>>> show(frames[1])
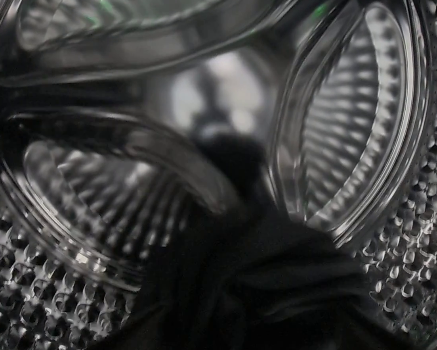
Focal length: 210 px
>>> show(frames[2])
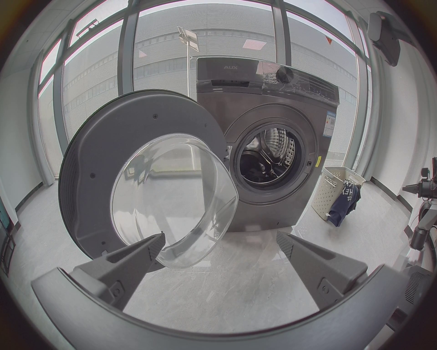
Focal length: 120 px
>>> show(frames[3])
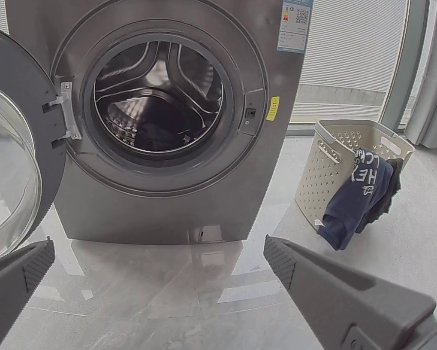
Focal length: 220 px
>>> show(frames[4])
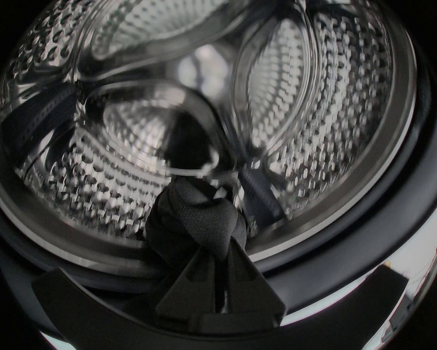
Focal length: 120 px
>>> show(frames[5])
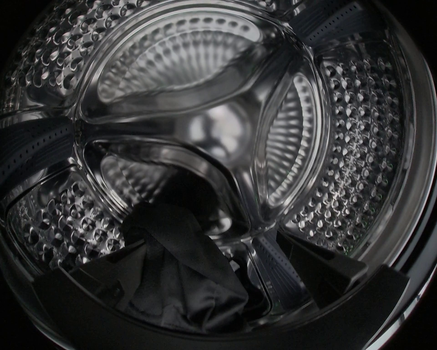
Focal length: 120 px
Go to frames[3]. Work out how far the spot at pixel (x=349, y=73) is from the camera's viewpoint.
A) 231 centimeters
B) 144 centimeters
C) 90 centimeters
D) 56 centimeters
B
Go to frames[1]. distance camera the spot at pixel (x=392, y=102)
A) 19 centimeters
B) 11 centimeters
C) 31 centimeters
A
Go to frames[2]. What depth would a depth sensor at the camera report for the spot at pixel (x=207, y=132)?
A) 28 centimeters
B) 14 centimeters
A
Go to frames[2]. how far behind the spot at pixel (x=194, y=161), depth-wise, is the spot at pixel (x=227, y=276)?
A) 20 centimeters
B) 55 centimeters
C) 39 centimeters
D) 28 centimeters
A
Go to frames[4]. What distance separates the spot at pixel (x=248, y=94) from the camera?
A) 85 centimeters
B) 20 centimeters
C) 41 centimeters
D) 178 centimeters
B
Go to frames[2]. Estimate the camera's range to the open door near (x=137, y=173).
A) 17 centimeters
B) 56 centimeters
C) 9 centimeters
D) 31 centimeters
A
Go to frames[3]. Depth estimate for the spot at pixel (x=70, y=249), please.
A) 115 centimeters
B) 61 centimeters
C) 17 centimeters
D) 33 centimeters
B
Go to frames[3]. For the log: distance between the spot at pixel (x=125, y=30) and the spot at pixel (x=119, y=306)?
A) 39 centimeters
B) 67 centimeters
B
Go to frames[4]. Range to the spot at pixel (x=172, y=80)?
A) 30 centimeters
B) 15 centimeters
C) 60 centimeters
B
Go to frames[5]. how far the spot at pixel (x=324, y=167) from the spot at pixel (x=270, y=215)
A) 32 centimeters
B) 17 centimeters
B
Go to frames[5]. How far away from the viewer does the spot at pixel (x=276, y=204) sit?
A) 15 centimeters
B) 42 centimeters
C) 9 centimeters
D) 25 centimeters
D
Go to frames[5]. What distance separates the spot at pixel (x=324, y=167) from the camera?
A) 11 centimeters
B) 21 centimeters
B
